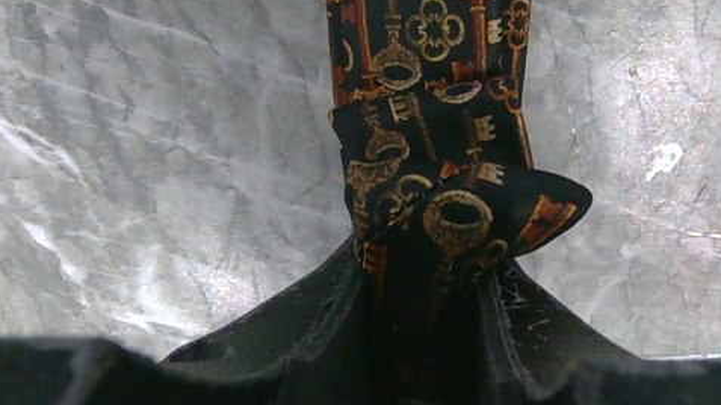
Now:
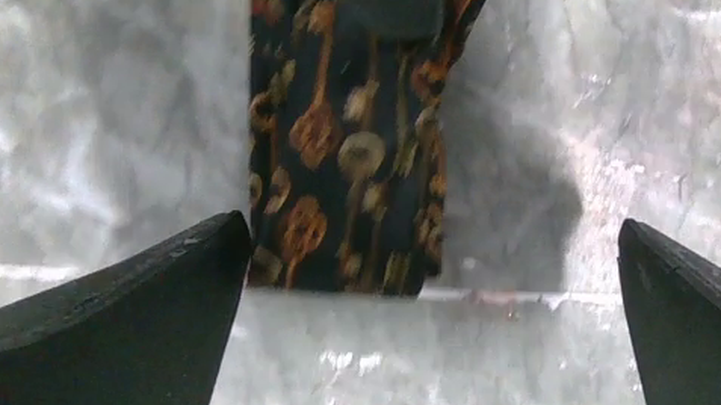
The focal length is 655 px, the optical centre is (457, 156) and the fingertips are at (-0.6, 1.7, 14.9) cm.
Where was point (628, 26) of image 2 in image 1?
[704, 94]
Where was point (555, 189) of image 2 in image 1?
[628, 263]
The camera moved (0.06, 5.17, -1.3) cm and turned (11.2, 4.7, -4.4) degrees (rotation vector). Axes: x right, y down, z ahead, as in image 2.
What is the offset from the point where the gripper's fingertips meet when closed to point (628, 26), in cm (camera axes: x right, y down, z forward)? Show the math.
In image 1: (704, 94)
Lens distortion: small
With the camera's turn undone = (704, 94) rotated by (-11.2, -4.7, 4.4) degrees = (644, 239)
Parallax in y = 239 − 26 = 213 px
Pixels from centre = 239 − 156 = 83 px
Depth = (focal length × move down − pixels from centre × move ahead) / parallax = (655 × 5.17 − 83 × (-1.3)) / 213 = (3386.35 − (-107.9)) / 213 = 3494.25 / 213 = 16.4 cm
Right of the camera = (x − centre x) × depth / focal length = (628 − 457) × 16.4 / 655 = 4.3 cm
Down from the camera = (y − centre y) × depth / focal length = (26 − 156) × 16.4 / 655 = -3.3 cm
Offset = (right, down, depth) − fingertips = (4.3, -3.3, 16.4) − (-0.6, 1.7, 14.9) = (4.9, -5.0, 1.5) cm
Between the fingers? no
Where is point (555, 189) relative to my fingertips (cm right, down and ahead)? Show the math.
In image 1: (628, 263)
Lens distortion: small
With the camera's turn undone = (628, 263) rotated by (-11.2, -4.7, 4.4) degrees = (565, 409)
Parallax in y = 409 − 189 = 220 px
Pixels from centre = 409 − 156 = 253 px
Depth = (focal length × move down − pixels from centre × move ahead) / parallax = (655 × 5.17 − 253 × (-1.3)) / 220 = (3386.35 − (-328.9)) / 220 = 3715.25 / 220 = 16.9 cm
Right of the camera = (x − centre x) × depth / focal length = (555 − 457) × 16.9 / 655 = 2.5 cm
Down from the camera = (y − centre y) × depth / focal length = (189 − 156) × 16.9 / 655 = 0.9 cm
Offset = (right, down, depth) − fingertips = (2.5, 0.9, 16.9) − (-0.6, 1.7, 14.9) = (3.1, -0.8, 2.0) cm
Between the fingers? no
